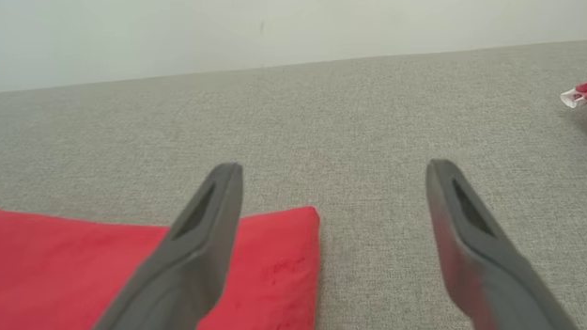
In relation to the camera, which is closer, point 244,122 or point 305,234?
point 305,234

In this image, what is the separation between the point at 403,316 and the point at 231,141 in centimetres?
18.7

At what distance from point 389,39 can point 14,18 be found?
515 mm

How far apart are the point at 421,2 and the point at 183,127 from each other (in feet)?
1.191

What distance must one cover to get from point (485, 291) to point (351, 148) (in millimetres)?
235

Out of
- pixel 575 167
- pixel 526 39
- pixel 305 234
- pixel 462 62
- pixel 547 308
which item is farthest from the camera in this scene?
pixel 526 39

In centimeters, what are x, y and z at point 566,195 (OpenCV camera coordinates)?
(15.1, 1.7, 23.8)

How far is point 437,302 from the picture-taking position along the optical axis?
20.3cm

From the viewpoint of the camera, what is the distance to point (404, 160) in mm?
287

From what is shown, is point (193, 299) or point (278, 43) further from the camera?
point (278, 43)

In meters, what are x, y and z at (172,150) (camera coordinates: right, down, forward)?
(-0.086, -0.010, 0.343)

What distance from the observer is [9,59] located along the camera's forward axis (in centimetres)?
71.1

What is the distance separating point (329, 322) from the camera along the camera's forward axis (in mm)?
208

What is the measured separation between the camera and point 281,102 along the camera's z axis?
38.6 cm

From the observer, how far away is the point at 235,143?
0.337m

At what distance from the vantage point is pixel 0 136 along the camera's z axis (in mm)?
414

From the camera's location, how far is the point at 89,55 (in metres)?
0.687
